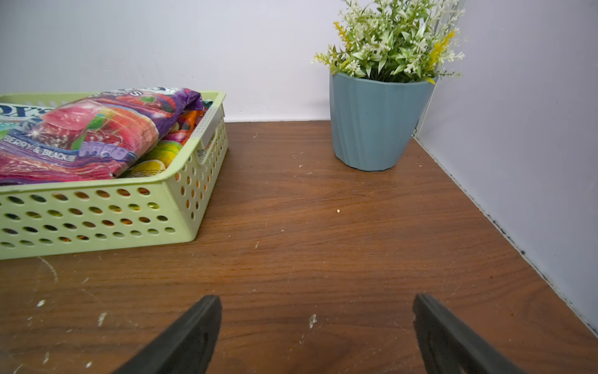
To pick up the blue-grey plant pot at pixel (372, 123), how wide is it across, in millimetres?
113 mm.
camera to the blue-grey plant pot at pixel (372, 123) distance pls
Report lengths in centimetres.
26.2 cm.
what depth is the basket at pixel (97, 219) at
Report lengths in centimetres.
18.1 cm.
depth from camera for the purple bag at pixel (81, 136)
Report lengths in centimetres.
17.8 cm.
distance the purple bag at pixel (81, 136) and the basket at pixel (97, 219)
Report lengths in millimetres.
67 mm.
